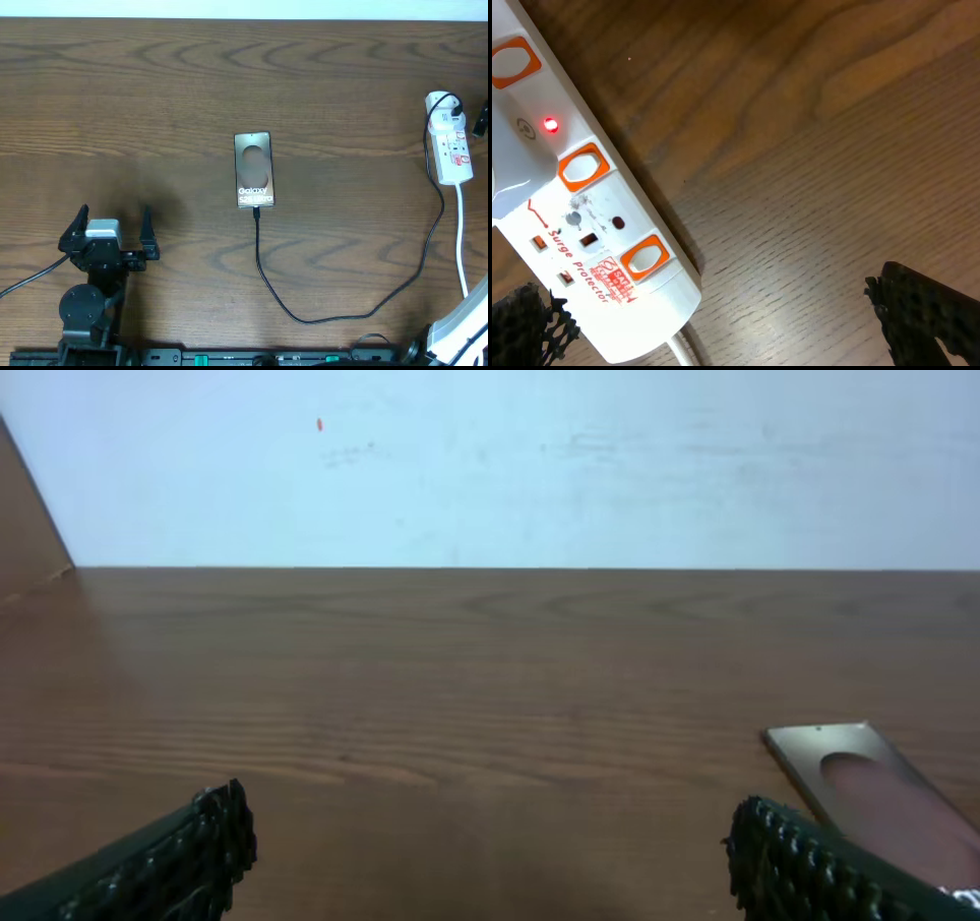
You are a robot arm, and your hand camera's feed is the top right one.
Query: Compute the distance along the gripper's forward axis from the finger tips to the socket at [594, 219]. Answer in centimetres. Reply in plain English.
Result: To be level with the socket at [594, 219], the gripper must still advance 6.1 centimetres.
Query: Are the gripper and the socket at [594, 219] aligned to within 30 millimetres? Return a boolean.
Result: false
